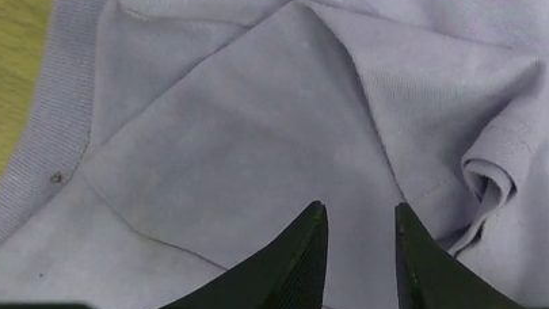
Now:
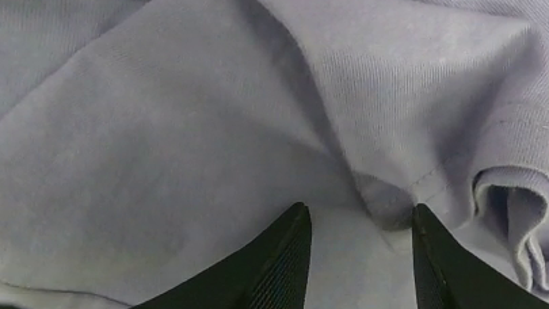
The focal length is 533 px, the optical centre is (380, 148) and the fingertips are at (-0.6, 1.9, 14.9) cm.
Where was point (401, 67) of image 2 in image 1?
[430, 83]
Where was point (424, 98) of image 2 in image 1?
[449, 110]
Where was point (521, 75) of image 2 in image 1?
[522, 95]
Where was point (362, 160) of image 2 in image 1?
[400, 157]
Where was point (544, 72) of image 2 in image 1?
[538, 93]
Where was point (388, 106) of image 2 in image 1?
[419, 114]
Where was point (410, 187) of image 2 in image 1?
[437, 180]
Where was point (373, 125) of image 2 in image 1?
[408, 129]
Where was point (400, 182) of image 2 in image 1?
[429, 176]
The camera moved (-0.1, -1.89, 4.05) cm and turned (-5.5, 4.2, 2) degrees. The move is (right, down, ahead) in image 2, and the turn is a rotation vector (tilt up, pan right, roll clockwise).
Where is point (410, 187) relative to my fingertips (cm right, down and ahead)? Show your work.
Same point in image 1: (437, 180)
Lens distortion: small
Corrected for the turn = (437, 180) rotated by (5.5, -4.2, -2) degrees = (398, 127)
Shift in y = 127 - 187 = -60 px
Pixels from centre = 127 - 148 = -21 px
Depth = (focal length * move down - pixels from centre * move ahead) / shift = (533 * (-1.89) - (-21) * 4.05) / (-60) = (-1007.37 - (-85.05)) / (-60) = -922.32 / (-60) = 15.4 cm
Right of the camera = (x - centre x) * depth / focal length = (410 - 380) * 15.4 / 533 = 0.9 cm
Down from the camera = (y - centre y) * depth / focal length = (187 - 148) * 15.4 / 533 = 1.1 cm
From the fingertips = (right, down, depth) - fingertips = (0.9, 1.1, 15.4) - (-0.6, 1.9, 14.9) = (1.5, -0.8, 0.5) cm
Would closing now pinch that exact spot? maybe
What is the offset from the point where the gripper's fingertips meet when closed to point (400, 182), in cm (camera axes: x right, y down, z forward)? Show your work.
Same point in image 1: (429, 176)
Lens distortion: small
Corrected for the turn = (429, 176) rotated by (5.5, -4.2, -2) degrees = (390, 124)
Shift in y = 124 - 182 = -58 px
Pixels from centre = 124 - 148 = -24 px
Depth = (focal length * move down - pixels from centre * move ahead) / shift = (533 * (-1.89) - (-24) * 4.05) / (-58) = (-1007.37 - (-97.2)) / (-58) = -910.17 / (-58) = 15.7 cm
Right of the camera = (x - centre x) * depth / focal length = (400 - 380) * 15.7 / 533 = 0.6 cm
Down from the camera = (y - centre y) * depth / focal length = (182 - 148) * 15.7 / 533 = 1.0 cm
From the fingertips = (right, down, depth) - fingertips = (0.6, 1.0, 15.7) - (-0.6, 1.9, 14.9) = (1.2, -0.9, 0.8) cm
Would closing now pinch that exact spot? maybe
